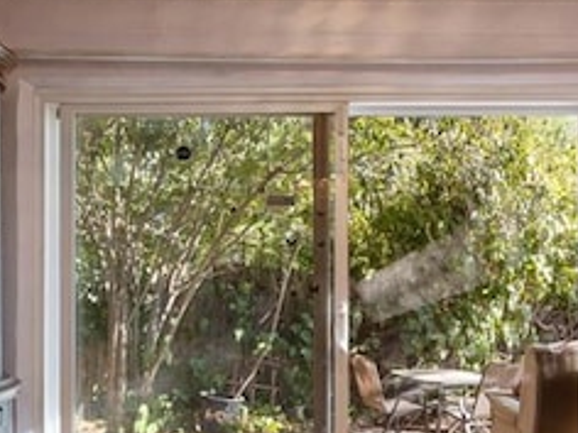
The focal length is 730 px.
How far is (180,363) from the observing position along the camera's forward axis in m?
3.12

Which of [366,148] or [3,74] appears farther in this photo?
[366,148]

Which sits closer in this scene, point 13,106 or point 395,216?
point 13,106

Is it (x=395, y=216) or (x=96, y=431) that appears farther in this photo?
(x=395, y=216)

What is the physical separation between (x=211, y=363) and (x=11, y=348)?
0.81 meters

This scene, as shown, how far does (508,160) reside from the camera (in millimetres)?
3744

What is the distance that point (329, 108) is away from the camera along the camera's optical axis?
3.08m

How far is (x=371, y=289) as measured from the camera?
403 centimetres

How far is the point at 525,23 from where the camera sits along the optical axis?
298 centimetres

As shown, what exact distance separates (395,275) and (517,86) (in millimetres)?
1366

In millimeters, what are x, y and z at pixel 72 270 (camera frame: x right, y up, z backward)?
(-908, -240, -3155)

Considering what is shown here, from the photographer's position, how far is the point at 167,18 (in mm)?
3080

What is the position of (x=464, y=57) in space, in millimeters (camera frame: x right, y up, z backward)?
(714, 632, -2968)

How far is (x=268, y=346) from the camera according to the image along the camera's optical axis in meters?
3.11

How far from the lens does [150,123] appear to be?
10.5 feet

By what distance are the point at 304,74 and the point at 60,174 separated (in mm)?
1117

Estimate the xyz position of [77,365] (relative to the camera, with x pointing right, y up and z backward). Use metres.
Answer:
(-0.89, -0.65, -3.13)

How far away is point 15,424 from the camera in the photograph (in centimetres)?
294

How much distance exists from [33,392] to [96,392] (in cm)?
26

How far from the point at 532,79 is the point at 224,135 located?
51.4 inches

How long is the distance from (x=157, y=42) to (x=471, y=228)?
6.24 feet
